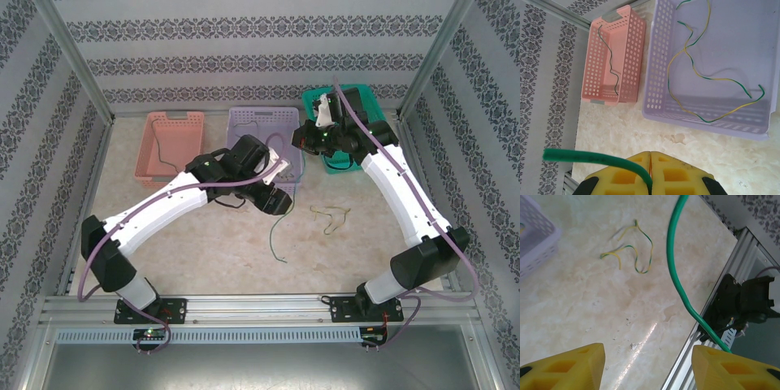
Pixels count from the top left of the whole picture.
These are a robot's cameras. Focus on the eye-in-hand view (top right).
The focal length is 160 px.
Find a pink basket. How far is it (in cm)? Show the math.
Location: (634, 57)
Edge pixels: (608, 105), (620, 7)
Size in the image = √((620 − 608)² + (105 − 7)²) = 99 px
Physical size ≈ 29.6 cm
Depth = focal length × physical size / size in the image = 160 × 29.6 / 99 = 47.8 cm
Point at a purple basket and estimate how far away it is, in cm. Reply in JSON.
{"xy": [656, 69], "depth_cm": 40.8}
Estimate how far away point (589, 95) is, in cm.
59.0
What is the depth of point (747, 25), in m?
0.33
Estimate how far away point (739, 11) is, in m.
0.34
